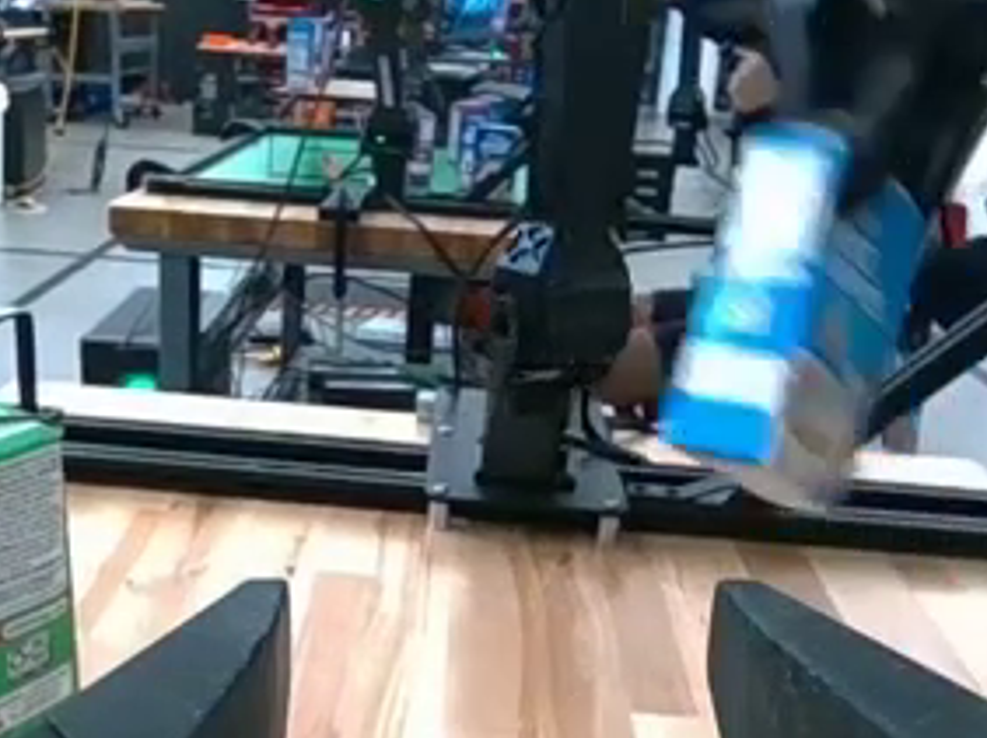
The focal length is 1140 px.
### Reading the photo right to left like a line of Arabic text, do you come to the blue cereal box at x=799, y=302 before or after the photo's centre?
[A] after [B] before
B

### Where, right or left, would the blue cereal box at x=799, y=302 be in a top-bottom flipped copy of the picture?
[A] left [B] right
B

